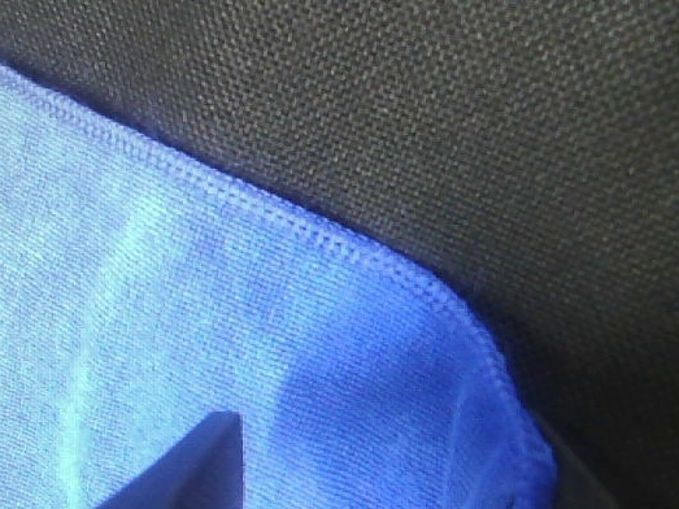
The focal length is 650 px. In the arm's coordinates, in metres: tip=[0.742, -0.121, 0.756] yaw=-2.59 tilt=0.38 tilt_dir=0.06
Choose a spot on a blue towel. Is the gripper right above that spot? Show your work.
Blue towel: at (148, 292)
Spot straight below the gripper: (387, 449)
Error right in the image: about -0.051 m
Error up in the image: about 0.027 m
Image right, in the arm's axes = (cos(yaw), sin(yaw)) = (cos(-2.59), sin(-2.59)) = (-0.852, -0.524)
Image up, in the arm's axes = (-sin(yaw), cos(yaw)) = (0.524, -0.852)
Move = error right * image right + error up * image up = -0.051 * (-0.852, -0.524) + 0.027 * (0.524, -0.852) = (0.058, 0.004) m
Target = tip + move = (0.742, -0.121) + (0.058, 0.004) = (0.800, -0.117) m
Length of the move = sqrt(0.058^2 + 0.004^2) = 0.058 m
Lined up (within 0.02 m)? 0.058 >= 0.02, so no
